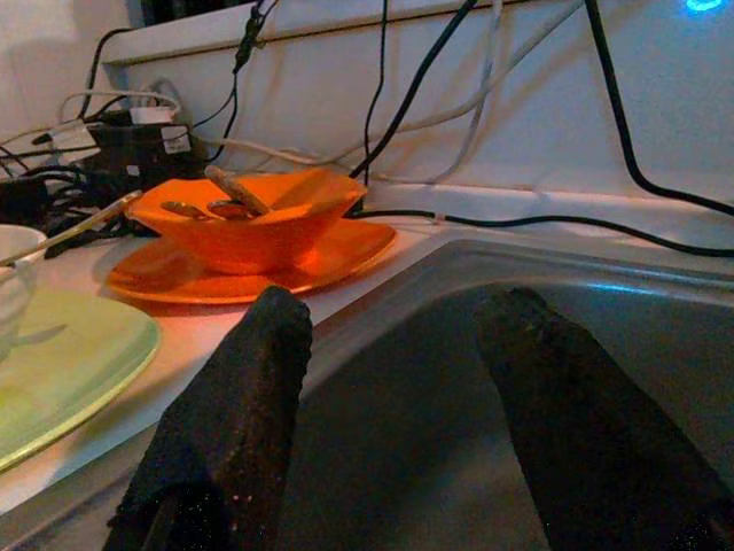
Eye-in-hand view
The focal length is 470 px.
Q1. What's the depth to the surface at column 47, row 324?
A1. 24.5 cm

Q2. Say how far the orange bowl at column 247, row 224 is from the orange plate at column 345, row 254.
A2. 9.3 cm

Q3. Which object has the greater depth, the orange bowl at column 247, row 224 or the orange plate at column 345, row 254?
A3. The orange plate

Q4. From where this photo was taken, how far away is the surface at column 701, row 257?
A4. 34.4 cm

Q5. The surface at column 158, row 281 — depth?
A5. 34.1 cm

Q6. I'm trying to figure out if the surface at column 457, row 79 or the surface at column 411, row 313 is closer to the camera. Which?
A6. The surface at column 411, row 313

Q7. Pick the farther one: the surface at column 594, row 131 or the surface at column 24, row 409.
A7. The surface at column 594, row 131

